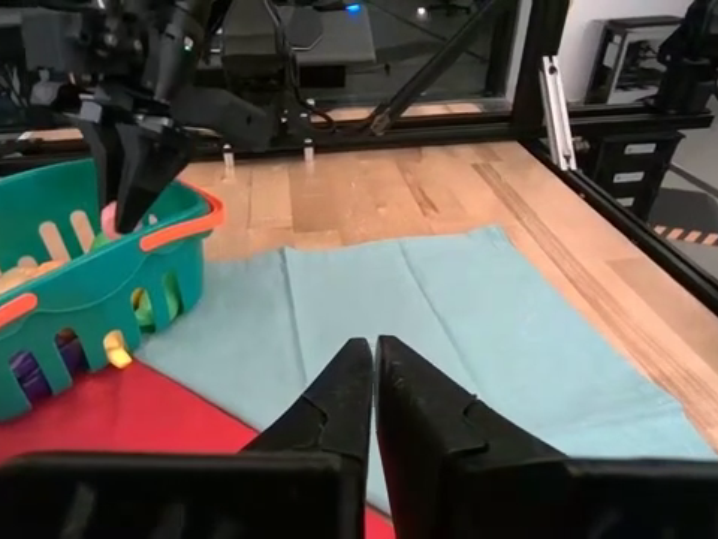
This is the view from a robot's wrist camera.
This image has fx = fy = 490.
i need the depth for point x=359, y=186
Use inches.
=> 23 in
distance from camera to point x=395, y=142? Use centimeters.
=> 67 cm
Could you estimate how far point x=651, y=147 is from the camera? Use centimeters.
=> 72 cm
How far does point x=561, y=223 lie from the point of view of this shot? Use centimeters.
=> 51 cm
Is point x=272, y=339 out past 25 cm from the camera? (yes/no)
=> yes
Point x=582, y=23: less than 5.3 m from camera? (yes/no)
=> yes
